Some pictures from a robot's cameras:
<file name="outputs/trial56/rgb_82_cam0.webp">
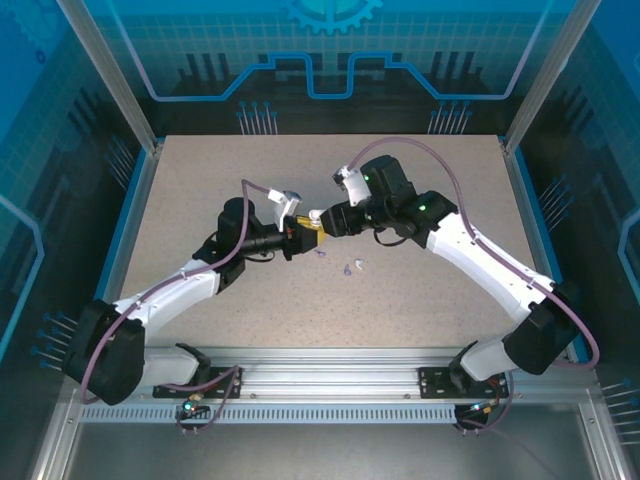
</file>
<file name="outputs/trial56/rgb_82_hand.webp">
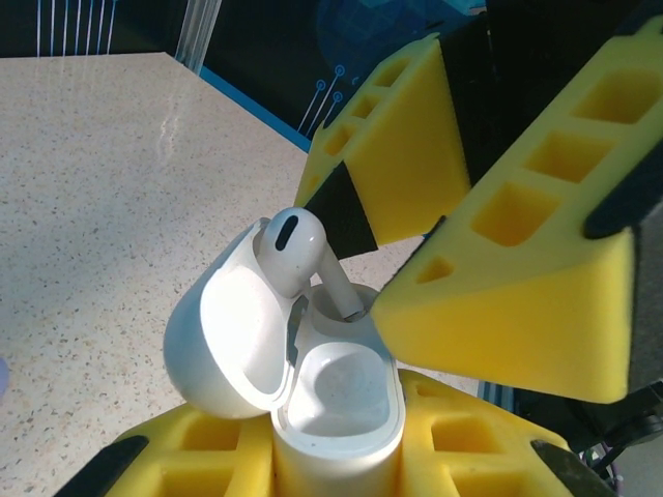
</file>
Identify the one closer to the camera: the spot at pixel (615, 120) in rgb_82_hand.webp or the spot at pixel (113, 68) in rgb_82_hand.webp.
the spot at pixel (615, 120) in rgb_82_hand.webp
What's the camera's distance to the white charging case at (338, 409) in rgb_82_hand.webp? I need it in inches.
2.7 inches
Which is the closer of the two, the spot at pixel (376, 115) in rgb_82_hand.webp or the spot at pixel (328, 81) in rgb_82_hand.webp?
the spot at pixel (376, 115) in rgb_82_hand.webp
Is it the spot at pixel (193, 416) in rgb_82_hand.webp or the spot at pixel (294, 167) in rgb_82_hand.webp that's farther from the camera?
the spot at pixel (294, 167) in rgb_82_hand.webp
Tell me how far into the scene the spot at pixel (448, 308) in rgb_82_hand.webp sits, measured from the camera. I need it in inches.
2.4 inches
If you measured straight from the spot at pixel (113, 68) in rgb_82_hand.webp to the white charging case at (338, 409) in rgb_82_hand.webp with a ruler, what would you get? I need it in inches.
27.1 inches
